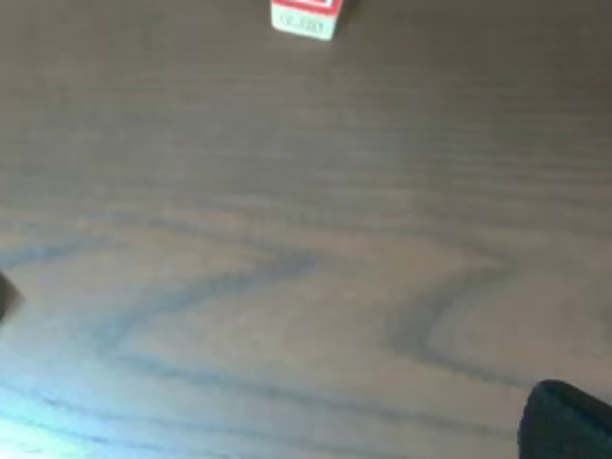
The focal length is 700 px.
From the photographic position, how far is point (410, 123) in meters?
0.335

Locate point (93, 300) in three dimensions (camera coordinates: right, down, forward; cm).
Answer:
(-10.0, 3.4, 32.2)

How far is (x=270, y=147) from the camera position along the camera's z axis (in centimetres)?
33.1

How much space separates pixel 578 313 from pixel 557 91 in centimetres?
9.9

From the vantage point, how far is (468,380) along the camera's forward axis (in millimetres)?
326

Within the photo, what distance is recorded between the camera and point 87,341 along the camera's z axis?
32.0 centimetres

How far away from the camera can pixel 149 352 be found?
32.1 cm

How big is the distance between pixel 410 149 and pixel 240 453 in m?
0.157

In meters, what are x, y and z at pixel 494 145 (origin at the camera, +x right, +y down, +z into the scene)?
(0.083, -0.039, 0.335)

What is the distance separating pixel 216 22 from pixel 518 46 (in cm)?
14.0

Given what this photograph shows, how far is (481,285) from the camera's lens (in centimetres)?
33.0

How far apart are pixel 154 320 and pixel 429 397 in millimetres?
126

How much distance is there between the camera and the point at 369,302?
32.7 centimetres

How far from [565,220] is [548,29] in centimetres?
8.8

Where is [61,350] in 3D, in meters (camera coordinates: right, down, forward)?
(-0.115, 0.057, 0.319)

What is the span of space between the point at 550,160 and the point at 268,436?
0.577ft

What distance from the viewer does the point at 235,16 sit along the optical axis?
0.336 m

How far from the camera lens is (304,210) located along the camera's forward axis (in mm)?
329
